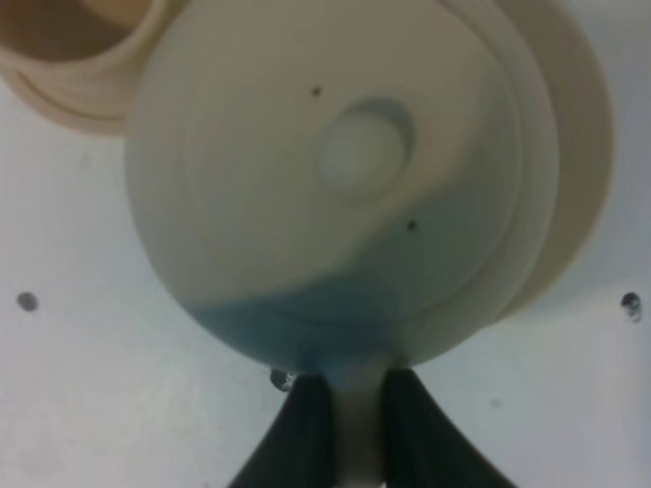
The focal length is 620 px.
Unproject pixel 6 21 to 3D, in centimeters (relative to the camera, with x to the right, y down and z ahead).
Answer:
(-8.1, -5.6, 15.8)

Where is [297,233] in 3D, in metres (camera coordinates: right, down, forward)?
(-0.007, -0.003, 0.143)

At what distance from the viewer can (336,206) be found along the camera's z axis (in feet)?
0.479

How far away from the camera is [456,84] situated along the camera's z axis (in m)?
0.147

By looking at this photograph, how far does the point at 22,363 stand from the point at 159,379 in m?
0.043

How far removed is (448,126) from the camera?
0.149 metres

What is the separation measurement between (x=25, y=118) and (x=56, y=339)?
6.9 cm

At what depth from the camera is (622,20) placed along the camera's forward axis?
187mm

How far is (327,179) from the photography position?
0.481 feet

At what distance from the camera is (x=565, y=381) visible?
20.1 cm

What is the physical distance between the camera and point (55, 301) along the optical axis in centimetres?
19.6

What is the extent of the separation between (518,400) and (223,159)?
0.125 metres

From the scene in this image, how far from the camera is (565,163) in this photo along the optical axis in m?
0.181

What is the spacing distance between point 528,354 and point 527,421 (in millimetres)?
22

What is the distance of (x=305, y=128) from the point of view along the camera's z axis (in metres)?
0.145

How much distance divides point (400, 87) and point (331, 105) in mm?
17

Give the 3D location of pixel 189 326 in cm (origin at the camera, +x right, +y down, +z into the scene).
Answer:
(-4.4, 2.6, 19.7)

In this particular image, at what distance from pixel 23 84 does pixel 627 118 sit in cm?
18.1
